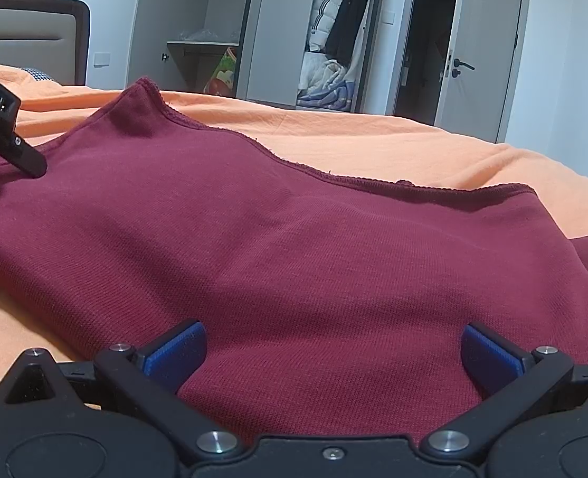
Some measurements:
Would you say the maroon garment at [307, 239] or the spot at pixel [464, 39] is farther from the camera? the spot at pixel [464, 39]
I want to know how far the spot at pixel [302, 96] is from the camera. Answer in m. Somewhere near 2.737 metres.
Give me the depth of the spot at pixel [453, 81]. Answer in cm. It's about 195.5 centimetres away.
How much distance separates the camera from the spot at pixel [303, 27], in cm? Its depth is about 254.9 centimetres.
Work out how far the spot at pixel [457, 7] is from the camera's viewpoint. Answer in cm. Maybe 176.6 centimetres.
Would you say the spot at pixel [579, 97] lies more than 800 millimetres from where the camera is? Yes.
